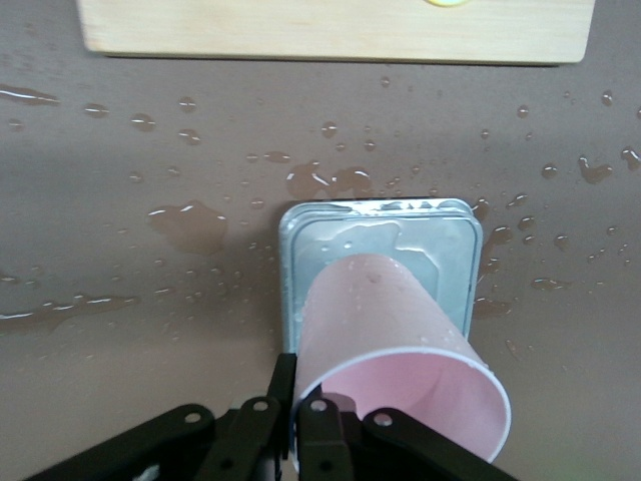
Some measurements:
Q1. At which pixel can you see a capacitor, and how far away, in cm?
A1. Not in this picture

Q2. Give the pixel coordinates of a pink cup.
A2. (401, 346)

